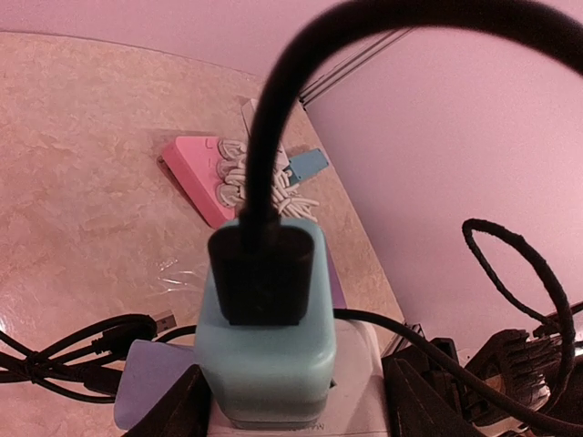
Query: Work out how far the spot at 25,199 is from the camera's viewpoint.
Result: 9.9 inches
Query: Work out how far the spot at 234,61 is from the camera's viewpoint.
Result: 25.3 inches
Query: Work out how far the spot at 153,250 is from the camera's viewpoint.
Result: 14.0 inches
Query: Work out how far the spot at 81,208 is from the camera's viewpoint.
Result: 11.9 inches
